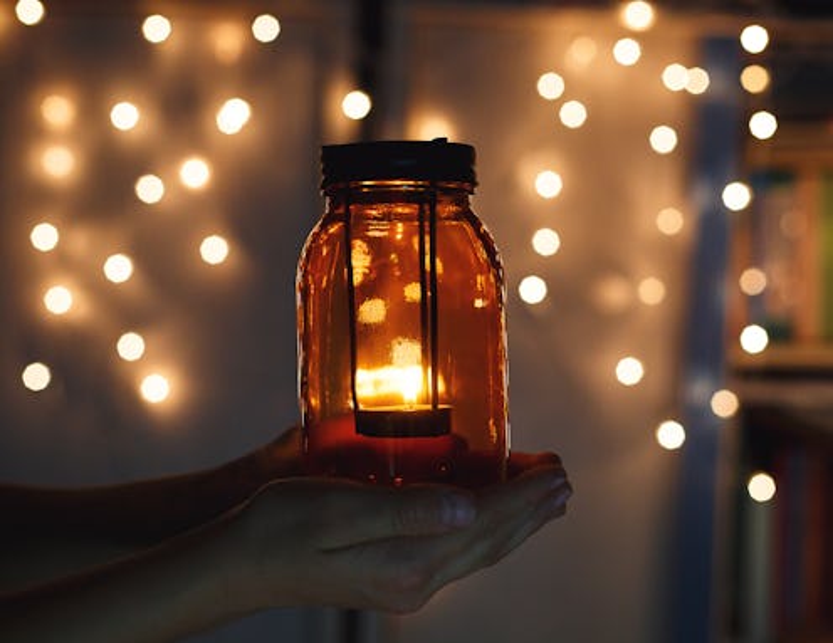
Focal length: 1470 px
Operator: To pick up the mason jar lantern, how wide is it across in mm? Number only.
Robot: 103
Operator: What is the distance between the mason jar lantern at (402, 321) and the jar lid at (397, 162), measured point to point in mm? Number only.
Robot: 95
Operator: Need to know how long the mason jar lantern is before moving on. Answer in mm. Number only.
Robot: 171
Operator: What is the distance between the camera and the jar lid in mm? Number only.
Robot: 686
